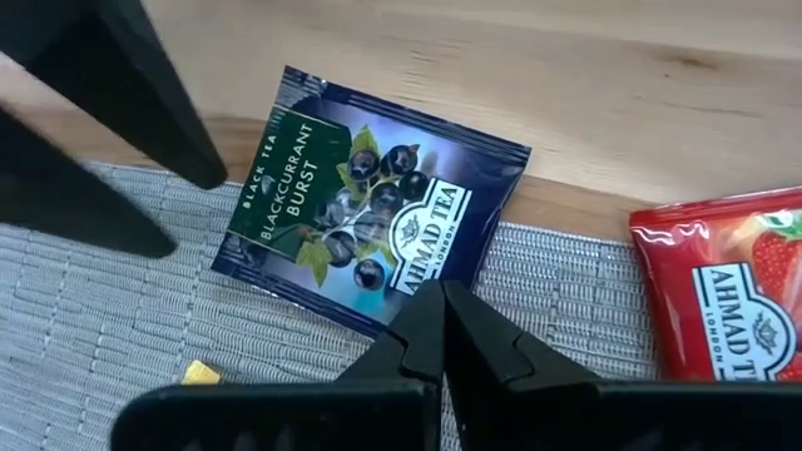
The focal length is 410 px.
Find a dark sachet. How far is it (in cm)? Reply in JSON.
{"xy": [377, 189], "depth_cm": 11.0}
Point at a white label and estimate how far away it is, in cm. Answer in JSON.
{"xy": [749, 332], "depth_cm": 8.6}
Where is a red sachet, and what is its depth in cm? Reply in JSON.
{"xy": [719, 246], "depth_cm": 9.0}
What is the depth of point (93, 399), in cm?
12.4
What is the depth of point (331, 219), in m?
0.112
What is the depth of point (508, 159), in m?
0.105
